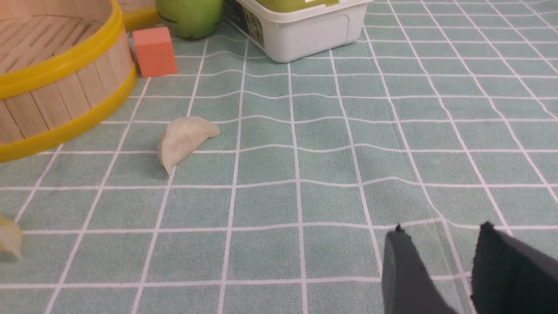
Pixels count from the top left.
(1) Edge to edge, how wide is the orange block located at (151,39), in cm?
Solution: 3.5 centimeters
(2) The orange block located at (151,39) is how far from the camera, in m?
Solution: 0.390 meters
